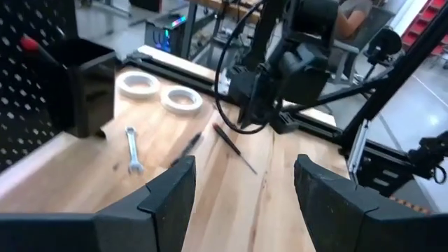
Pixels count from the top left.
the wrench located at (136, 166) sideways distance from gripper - Left: 18.6 cm
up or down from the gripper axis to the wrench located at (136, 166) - Down
